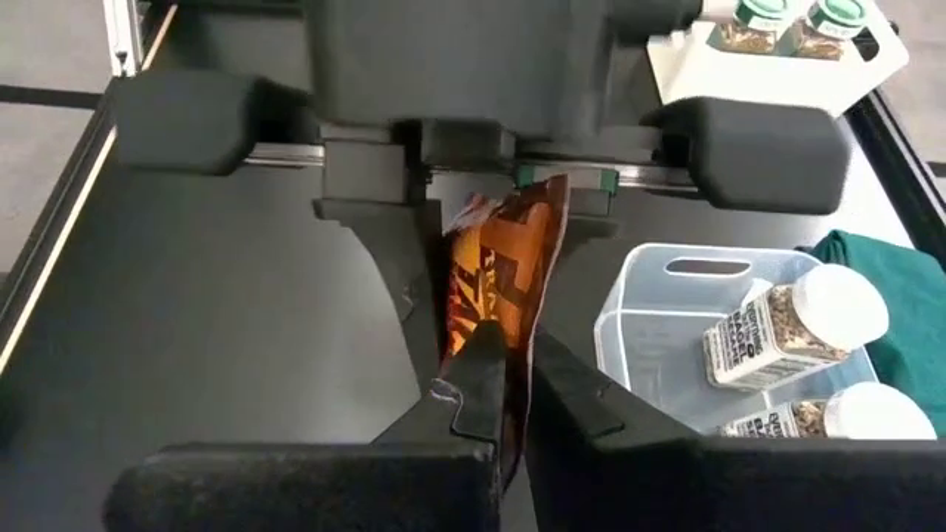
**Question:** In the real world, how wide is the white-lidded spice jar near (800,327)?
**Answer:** 5.4 cm

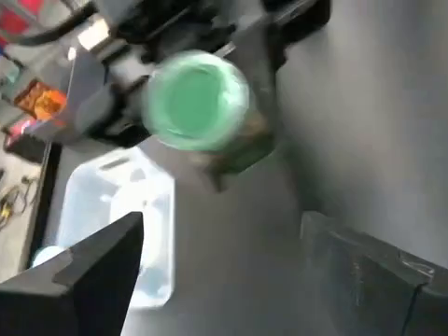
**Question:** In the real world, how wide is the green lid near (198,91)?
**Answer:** 4.5 cm

